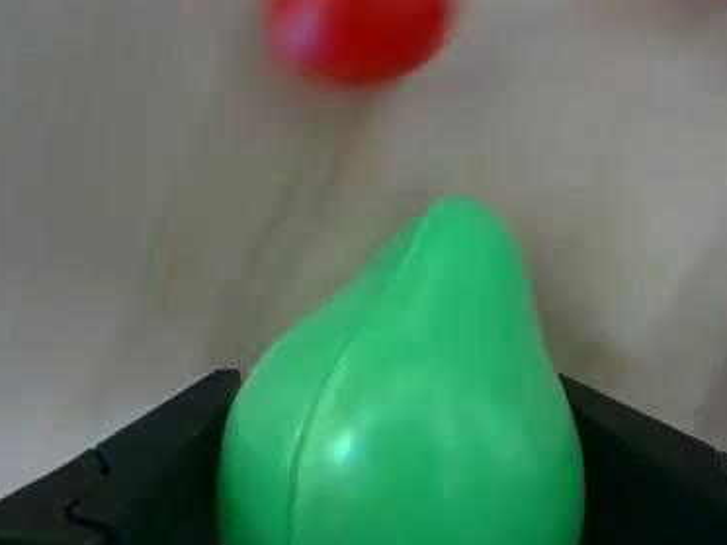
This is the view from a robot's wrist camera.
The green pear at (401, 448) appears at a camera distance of 0.072 metres.
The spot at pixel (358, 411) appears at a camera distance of 0.074 metres.
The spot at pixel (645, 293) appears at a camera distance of 0.113 metres.
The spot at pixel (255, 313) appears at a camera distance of 0.108 metres.
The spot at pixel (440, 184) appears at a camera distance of 0.105 metres.
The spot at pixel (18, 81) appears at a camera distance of 0.095 metres.
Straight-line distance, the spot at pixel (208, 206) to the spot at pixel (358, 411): 0.047 metres.
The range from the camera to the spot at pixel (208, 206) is 0.102 metres.
